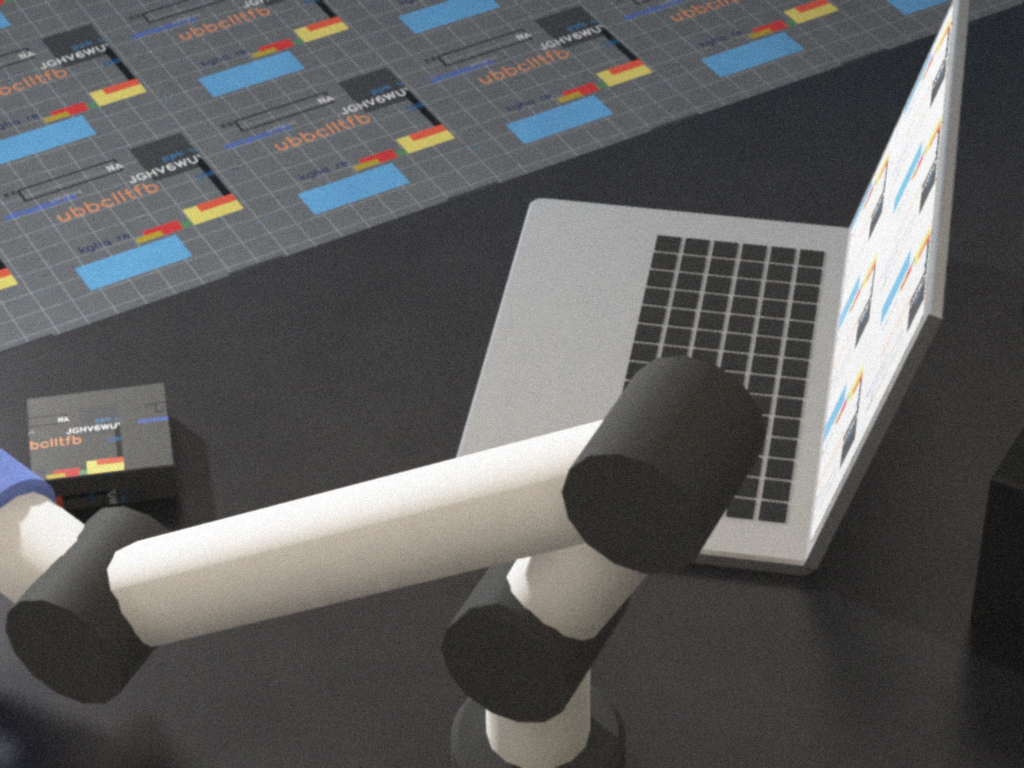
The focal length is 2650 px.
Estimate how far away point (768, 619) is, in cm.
150.8
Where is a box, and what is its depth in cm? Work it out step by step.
Pixel: (103, 446)
Edge pixels: (30, 456), (171, 439)
Apparent size = sqrt((171 - 30)**2 + (456 - 439)**2) = 142 px
True size ~ 8.4 cm
Depth = focal length * true size / apparent size = 2650 * 8.4 / 142 = 156.8 cm
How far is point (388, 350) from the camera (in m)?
1.694
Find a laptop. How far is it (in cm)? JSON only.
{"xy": [747, 315], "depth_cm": 169.9}
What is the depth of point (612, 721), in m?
1.403
